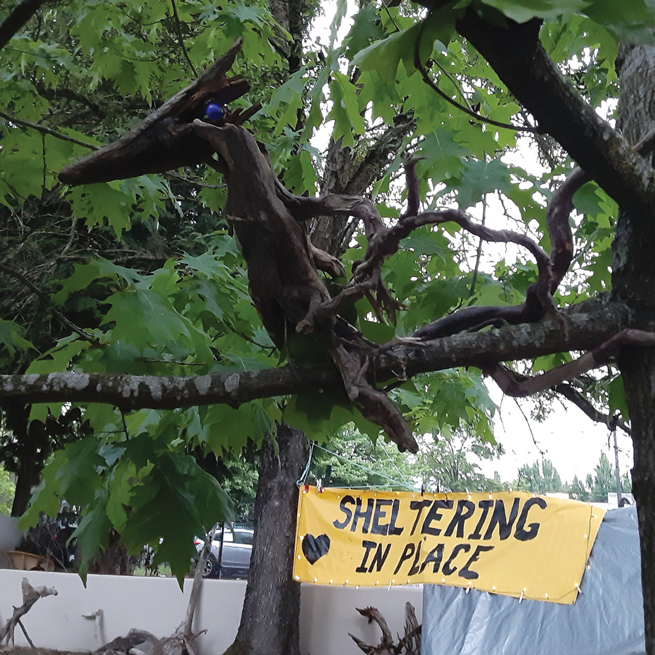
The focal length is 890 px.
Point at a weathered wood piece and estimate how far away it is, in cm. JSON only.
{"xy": [167, 131], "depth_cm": 197.6}
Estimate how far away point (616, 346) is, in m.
1.966
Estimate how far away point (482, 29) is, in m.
1.829
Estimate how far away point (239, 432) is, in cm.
235.0
